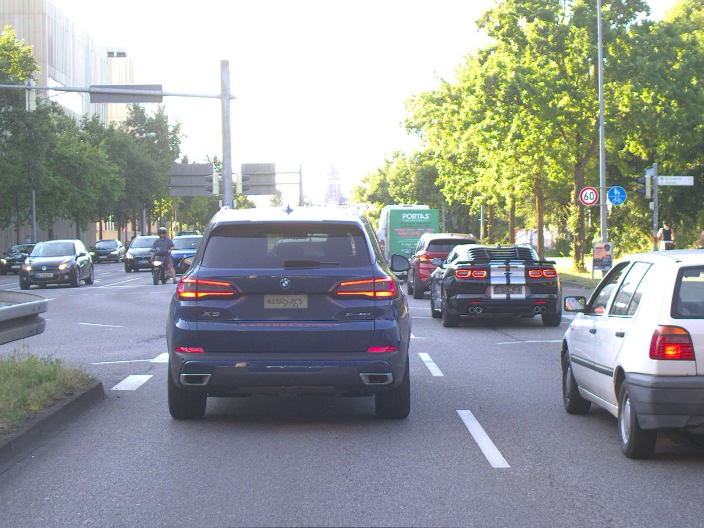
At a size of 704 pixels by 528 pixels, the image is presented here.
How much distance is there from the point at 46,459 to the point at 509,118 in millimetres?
46885

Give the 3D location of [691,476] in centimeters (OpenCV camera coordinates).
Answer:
(221, 137, 983)

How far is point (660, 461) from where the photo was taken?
31.8 feet

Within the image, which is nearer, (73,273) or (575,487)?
(575,487)

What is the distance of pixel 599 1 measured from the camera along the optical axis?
167 ft

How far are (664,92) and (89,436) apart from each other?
40.0 meters

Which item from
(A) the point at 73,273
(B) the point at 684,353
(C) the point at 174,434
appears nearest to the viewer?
(B) the point at 684,353

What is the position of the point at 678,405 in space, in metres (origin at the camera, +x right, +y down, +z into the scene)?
(2.02, 0.87, 9.37)

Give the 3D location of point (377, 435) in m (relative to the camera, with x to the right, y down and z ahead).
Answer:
(0.20, 1.34, 11.83)

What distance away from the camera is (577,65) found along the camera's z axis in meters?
53.9

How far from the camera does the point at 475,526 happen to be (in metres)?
8.29

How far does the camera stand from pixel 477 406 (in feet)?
45.1

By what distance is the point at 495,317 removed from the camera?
23191 millimetres

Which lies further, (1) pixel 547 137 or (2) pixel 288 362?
(1) pixel 547 137

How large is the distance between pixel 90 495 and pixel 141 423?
3.38 metres

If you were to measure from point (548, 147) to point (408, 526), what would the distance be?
49.0 m

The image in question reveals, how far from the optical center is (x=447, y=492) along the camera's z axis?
30.8ft

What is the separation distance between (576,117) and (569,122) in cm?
123

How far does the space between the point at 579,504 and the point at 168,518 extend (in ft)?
7.95

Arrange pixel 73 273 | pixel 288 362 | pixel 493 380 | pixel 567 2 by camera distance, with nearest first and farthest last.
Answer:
pixel 288 362 → pixel 493 380 → pixel 73 273 → pixel 567 2

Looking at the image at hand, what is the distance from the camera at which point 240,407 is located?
11.4m

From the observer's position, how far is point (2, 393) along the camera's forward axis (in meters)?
12.0

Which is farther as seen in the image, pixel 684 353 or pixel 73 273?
pixel 73 273
